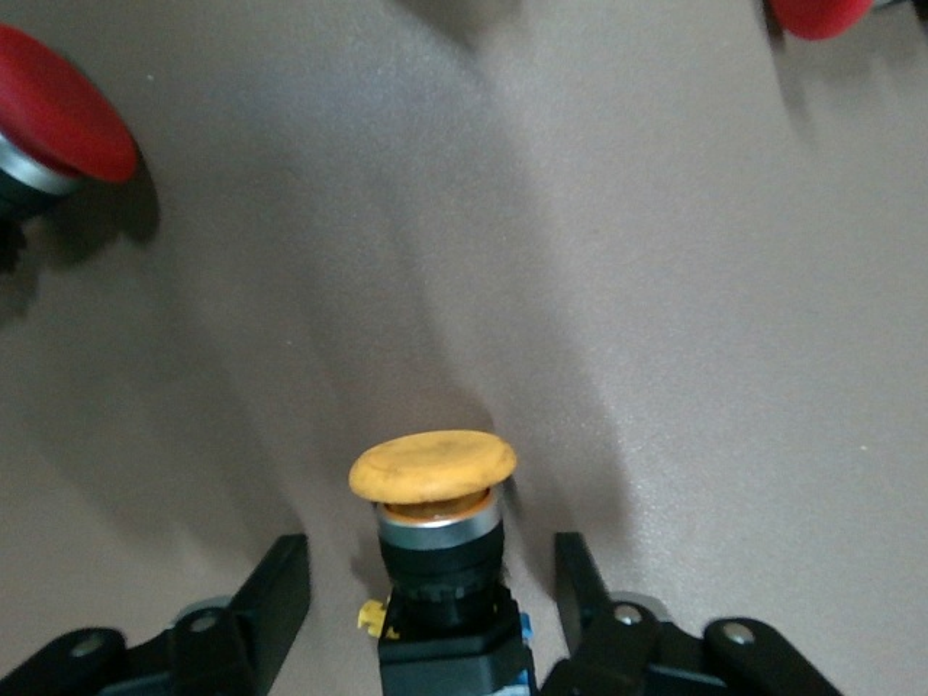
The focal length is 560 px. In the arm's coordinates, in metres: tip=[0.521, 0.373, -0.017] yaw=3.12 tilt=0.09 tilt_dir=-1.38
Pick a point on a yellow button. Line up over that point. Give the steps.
Yellow button: at (434, 545)
Spot straight below the gripper: (430, 554)
Gap right in the image ≈ 0.005 m
Gap up in the image ≈ 0.019 m
Image right, in the arm's axes = (cos(yaw), sin(yaw)) = (cos(3.12), sin(3.12)) = (-1.000, 0.022)
Image up, in the arm's axes = (-sin(yaw), cos(yaw)) = (-0.022, -1.000)
Move = gap right * image right + gap up * image up = 0.005 * (-1.000, 0.022) + 0.019 * (-0.022, -1.000) = (-0.005, -0.019) m
Goal = tip + move = (0.521, 0.373) + (-0.005, -0.019) = (0.516, 0.354) m
Length of the move = sqrt((-0.005)^2 + (-0.019)^2) = 0.01965 m
Lined up before the move (within 0.02 m)? 0.01965 < 0.02, so yes
